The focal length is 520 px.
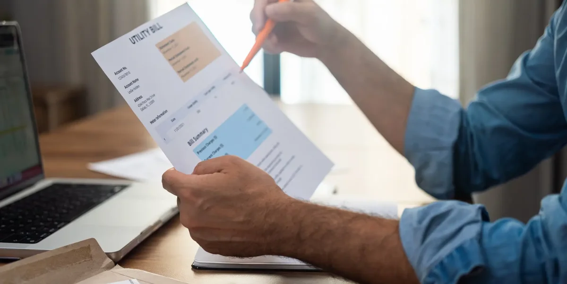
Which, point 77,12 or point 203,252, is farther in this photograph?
point 77,12

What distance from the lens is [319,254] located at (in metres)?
0.52

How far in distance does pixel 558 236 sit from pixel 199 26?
1.55 feet

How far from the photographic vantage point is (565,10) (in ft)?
2.11

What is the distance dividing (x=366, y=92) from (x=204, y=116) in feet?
1.18

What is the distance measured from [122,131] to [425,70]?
163cm

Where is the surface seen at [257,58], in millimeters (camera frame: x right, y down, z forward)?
(-132, -429, 2686)

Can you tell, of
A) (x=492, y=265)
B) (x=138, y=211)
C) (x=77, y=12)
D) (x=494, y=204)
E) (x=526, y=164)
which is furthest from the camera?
(x=77, y=12)

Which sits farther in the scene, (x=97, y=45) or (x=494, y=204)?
(x=97, y=45)

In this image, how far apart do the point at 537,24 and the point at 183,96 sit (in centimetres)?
199

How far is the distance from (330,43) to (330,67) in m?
0.04

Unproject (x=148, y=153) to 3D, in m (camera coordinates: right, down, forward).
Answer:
(-0.29, 0.02, 1.13)

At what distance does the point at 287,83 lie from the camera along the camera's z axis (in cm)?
266

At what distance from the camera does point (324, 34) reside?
0.87 metres

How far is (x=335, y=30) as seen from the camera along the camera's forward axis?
88 cm

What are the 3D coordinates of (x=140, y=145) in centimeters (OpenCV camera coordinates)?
(-33, 1, 122)

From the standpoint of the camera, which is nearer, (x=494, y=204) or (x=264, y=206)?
(x=264, y=206)

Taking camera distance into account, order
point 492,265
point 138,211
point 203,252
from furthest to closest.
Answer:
point 138,211 > point 203,252 > point 492,265

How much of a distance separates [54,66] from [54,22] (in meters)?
0.22

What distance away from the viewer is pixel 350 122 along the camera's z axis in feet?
5.12

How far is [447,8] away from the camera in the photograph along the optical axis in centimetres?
245

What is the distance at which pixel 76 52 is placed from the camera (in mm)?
2715

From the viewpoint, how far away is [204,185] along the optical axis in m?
0.53
